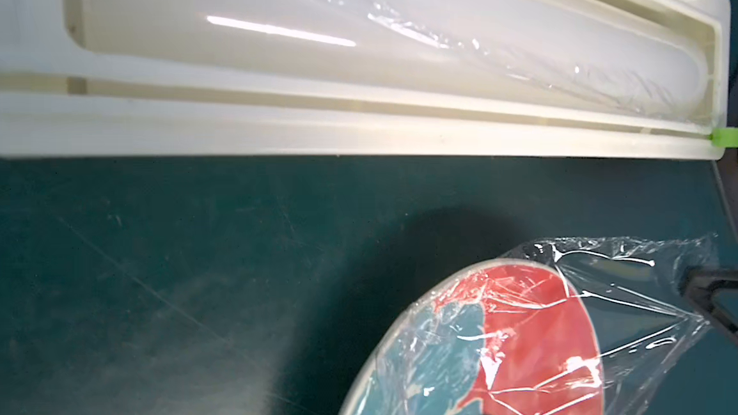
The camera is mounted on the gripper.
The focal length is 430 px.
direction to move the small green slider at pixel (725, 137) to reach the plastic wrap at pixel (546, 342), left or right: left
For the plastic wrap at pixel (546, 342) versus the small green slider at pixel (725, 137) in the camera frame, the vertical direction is down.
